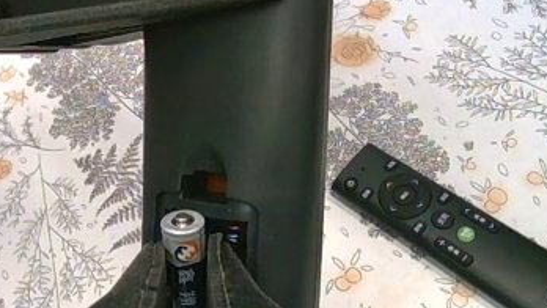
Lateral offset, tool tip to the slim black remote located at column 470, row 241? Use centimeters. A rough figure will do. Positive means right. 15
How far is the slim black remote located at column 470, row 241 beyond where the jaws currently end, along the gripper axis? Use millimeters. 109
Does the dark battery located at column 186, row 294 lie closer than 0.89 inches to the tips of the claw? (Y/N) Y.
